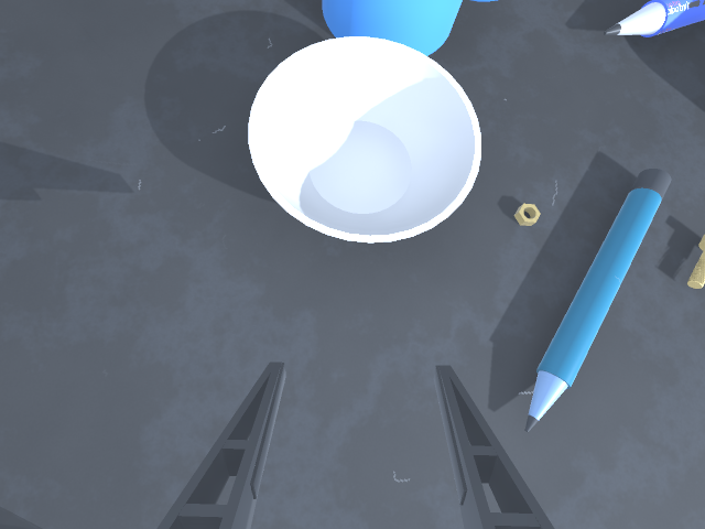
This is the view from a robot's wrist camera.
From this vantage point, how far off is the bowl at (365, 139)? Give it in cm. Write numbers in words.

Nineteen centimetres

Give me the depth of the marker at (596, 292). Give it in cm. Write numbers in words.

Seventeen centimetres

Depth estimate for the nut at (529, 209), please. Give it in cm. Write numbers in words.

Nineteen centimetres

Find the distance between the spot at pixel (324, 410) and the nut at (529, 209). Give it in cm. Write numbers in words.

Fourteen centimetres

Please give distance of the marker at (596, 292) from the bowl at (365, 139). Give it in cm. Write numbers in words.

Thirteen centimetres

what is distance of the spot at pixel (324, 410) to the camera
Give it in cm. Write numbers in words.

Sixteen centimetres

